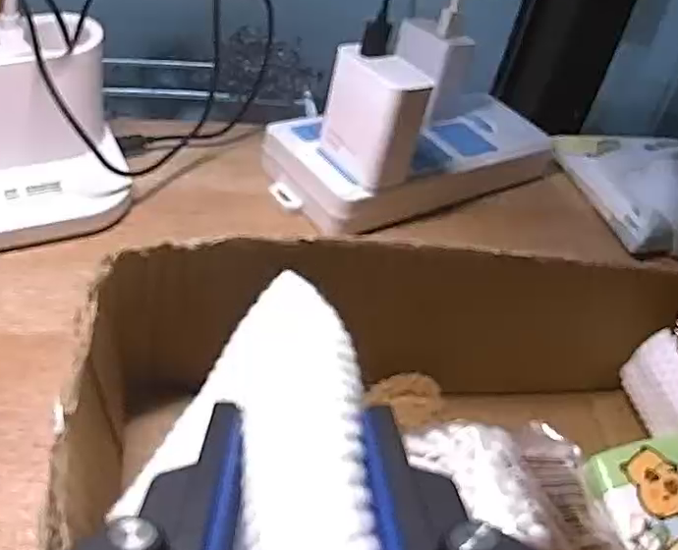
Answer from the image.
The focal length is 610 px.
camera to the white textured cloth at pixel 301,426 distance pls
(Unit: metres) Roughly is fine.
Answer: Maybe 0.11 m.
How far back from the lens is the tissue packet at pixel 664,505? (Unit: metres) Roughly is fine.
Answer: It's about 0.18 m away.
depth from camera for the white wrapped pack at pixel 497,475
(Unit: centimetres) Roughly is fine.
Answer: Maybe 15 cm.
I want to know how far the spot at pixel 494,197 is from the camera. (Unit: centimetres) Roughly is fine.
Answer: 36 cm, roughly.
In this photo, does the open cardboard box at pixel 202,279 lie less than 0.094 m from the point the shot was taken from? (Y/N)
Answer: N.
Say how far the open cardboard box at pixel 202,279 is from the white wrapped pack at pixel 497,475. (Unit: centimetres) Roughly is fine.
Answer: Close to 10 cm.
